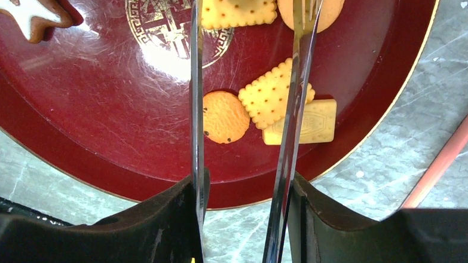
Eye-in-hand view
Starting at the middle of the photo, does the path to the star at (34, 17) head towards or away from the right border? Answer: away from
The dark red plate at (94, 112) would end up on which side, right or left, if the picture were turned through 180°? Answer: right
